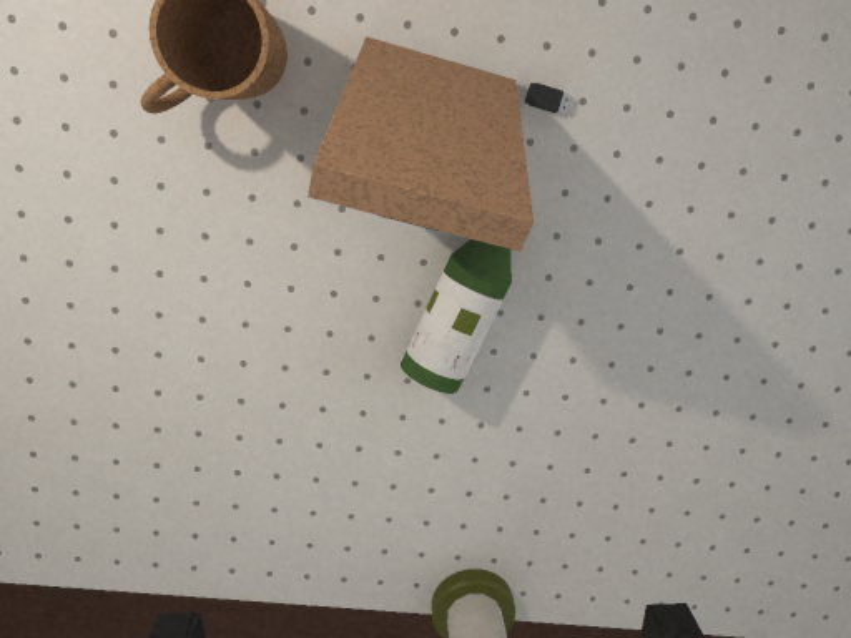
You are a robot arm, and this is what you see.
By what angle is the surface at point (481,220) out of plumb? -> 66°
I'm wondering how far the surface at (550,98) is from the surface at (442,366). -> 245 mm
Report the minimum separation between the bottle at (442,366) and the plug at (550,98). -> 94 mm
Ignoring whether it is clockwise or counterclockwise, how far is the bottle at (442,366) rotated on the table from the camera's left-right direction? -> 66°
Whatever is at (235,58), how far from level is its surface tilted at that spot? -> 0°
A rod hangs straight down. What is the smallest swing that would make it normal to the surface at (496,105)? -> 66°
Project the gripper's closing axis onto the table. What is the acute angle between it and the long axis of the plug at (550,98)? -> 16°
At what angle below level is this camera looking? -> 72°
